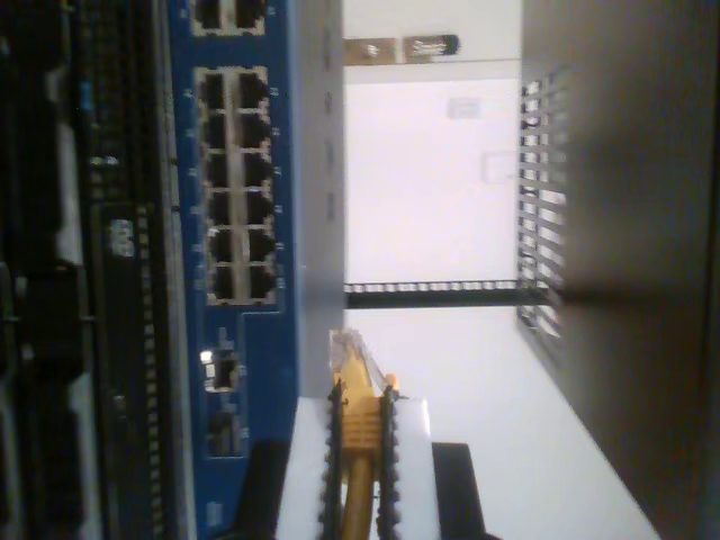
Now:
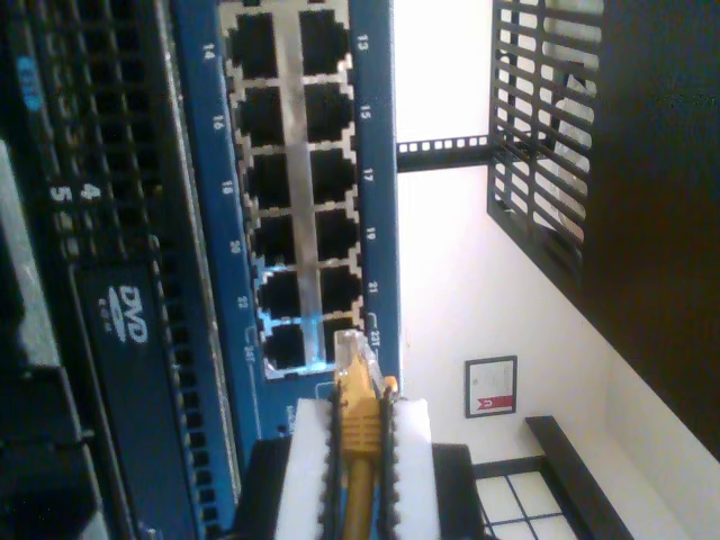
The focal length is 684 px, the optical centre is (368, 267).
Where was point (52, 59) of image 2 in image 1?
[101, 87]
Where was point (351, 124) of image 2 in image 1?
[268, 140]
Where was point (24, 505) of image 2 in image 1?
[45, 364]
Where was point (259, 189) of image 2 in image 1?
[212, 176]
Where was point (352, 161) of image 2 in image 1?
[268, 163]
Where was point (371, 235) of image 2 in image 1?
[279, 212]
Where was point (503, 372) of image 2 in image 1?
out of view
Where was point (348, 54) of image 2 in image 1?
[266, 99]
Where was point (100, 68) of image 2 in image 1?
[126, 93]
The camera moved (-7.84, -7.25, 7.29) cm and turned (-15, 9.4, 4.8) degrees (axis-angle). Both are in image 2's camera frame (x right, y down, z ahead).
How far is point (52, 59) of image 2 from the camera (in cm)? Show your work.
In image 1: (101, 87)
Lens distortion: small
Corrected for the turn = (101, 87) rotated by (15, -9.4, -4.8) degrees = (-107, -117)
Parallax in y = -117 − 59 = -176 px
Pixels from centre = -117 − 267 = -384 px
Depth = (focal length × move down − pixels from centre × move ahead) ÷ parallax = (684 × (-7.25) − (-384) × 7.29) ÷ (-176) = (-4959 − (-2799.36)) ÷ (-176) = -2159.64 ÷ (-176) = 12.3 cm
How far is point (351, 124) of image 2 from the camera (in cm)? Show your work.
In image 1: (268, 140)
Lens distortion: small
Corrected for the turn = (268, 140) rotated by (15, -9.4, -4.8) degrees = (114, -54)
Parallax in x = 114 − 351 = -237 px
Pixels from centre = 114 − 368 = -254 px
Depth = (focal length × move right − pixels from centre × move ahead) ÷ parallax = (684 × (-7.84) − (-254) × 7.29) ÷ (-237) = (-5362.56 − (-1851.66)) ÷ (-237) = -3510.9 ÷ (-237) = 14.8 cm
